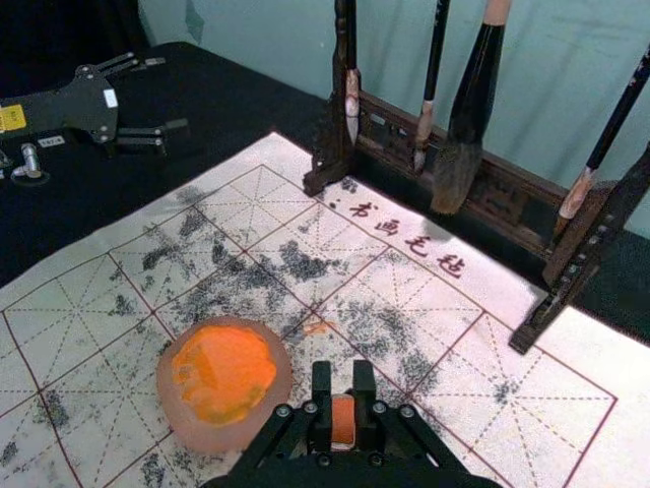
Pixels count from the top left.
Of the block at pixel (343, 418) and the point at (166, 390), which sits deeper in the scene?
point at (166, 390)
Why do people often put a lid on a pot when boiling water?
A lid traps heat and steam, so the water boils faster and uses less energy.
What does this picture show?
A black gripper holds a small orange object over a stained calligraphy mat with a red grid, near a round dish of orange color and a dark rack of hanging brushes, with another robot gripper off to the left.
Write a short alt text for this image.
Robot gripper working at a calligraphy mat beside orange pigment and hanging brushes.
